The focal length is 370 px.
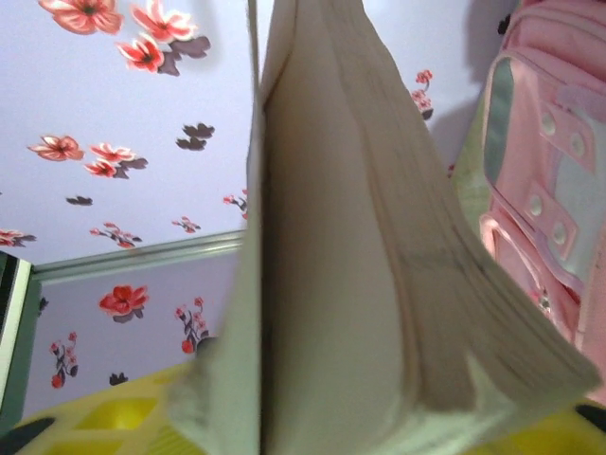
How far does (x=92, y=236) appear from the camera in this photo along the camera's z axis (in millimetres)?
755

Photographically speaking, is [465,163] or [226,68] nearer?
[226,68]

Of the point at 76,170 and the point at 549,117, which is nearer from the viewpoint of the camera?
the point at 549,117

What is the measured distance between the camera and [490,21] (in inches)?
15.59

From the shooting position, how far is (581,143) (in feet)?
0.678

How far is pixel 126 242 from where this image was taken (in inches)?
31.34

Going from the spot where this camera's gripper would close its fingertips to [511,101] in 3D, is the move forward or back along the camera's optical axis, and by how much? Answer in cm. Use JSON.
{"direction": "forward", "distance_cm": 19.9}

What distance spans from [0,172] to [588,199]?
70.2 centimetres

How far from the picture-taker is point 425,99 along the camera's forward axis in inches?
19.59

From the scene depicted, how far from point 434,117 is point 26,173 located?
612mm

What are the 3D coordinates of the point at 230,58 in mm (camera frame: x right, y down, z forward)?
(-84, -189, 409)

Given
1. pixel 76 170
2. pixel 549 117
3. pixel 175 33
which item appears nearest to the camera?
pixel 549 117

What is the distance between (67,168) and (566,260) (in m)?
0.625

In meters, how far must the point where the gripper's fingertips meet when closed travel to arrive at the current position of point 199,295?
0.744

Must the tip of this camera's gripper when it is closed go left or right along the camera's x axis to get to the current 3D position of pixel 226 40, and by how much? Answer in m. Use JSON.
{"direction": "left", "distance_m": 0.085}

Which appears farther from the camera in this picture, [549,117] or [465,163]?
[465,163]

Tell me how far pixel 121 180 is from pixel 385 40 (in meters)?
0.450

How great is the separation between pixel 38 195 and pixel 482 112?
27.52 inches

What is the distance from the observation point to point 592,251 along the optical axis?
21.6 cm

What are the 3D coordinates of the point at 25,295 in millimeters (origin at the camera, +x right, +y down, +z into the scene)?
(-628, 150, 816)

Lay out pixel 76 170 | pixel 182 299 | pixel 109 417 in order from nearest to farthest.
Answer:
pixel 109 417
pixel 76 170
pixel 182 299

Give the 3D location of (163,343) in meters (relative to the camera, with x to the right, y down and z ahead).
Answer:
(-0.295, 0.239, 0.761)

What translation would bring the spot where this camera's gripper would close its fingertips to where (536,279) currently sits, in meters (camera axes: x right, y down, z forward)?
(0.182, 0.004, 0.199)

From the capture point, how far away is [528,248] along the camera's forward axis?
29.5 cm

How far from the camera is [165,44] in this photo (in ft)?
1.258

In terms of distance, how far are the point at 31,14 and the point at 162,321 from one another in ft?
1.948

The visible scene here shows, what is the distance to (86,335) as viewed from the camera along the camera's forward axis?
791 millimetres
